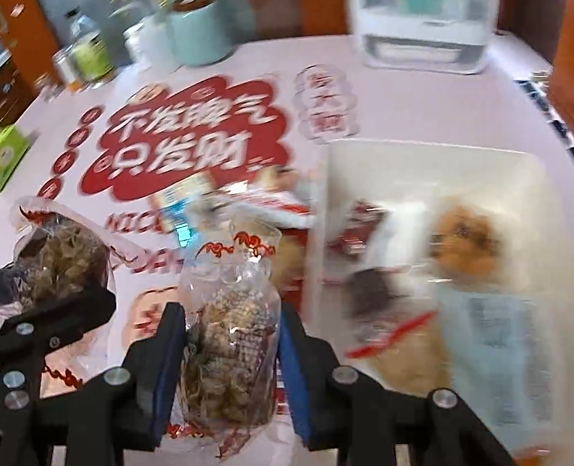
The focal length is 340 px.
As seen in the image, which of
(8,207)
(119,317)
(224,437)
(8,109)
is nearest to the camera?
(224,437)

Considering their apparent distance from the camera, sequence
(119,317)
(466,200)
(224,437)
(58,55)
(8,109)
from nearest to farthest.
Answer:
1. (224,437)
2. (119,317)
3. (466,200)
4. (58,55)
5. (8,109)

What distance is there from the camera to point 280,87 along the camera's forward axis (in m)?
0.519

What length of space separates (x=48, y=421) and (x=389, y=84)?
0.574 metres

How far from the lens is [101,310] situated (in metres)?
0.113

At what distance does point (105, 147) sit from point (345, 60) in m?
0.448

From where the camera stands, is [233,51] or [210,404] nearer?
[210,404]

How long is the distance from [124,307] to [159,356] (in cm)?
27.8

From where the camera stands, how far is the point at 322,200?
10.86 inches

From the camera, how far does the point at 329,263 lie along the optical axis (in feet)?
1.050

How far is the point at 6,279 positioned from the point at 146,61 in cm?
63.9

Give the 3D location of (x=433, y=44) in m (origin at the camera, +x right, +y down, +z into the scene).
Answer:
(0.258, -0.305, 0.468)

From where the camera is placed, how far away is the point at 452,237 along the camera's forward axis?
285mm

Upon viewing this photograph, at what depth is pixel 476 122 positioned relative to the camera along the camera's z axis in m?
0.437

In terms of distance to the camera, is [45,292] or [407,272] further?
[407,272]

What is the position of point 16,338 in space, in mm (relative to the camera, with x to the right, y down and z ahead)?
(-81, 34, 76)

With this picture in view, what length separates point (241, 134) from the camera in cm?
45.9

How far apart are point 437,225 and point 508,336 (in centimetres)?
12.5

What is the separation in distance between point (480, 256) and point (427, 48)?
1.269 ft

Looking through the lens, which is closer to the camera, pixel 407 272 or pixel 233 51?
pixel 407 272

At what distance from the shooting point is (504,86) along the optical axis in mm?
487

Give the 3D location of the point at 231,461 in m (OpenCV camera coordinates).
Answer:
(-0.038, 0.191, 0.234)

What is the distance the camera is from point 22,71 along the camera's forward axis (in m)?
0.647
